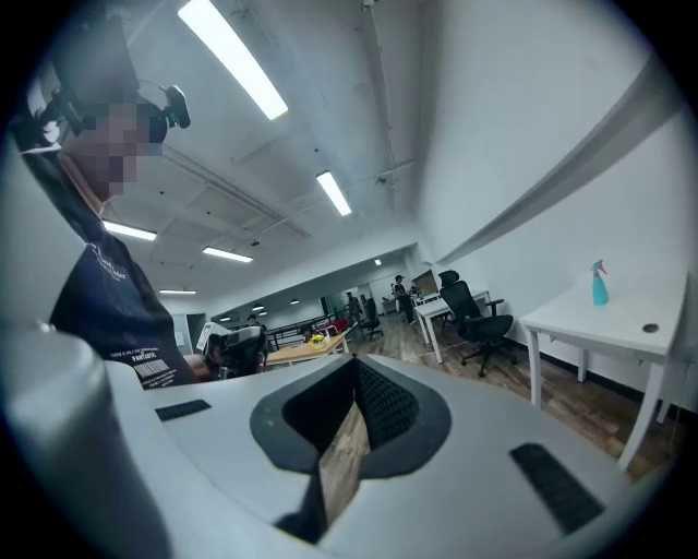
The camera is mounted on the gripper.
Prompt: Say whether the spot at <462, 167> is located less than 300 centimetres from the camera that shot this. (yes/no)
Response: yes

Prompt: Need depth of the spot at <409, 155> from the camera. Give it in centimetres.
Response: approx. 222.4 centimetres

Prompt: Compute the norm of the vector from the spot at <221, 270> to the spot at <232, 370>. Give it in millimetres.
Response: approx. 6492 millimetres

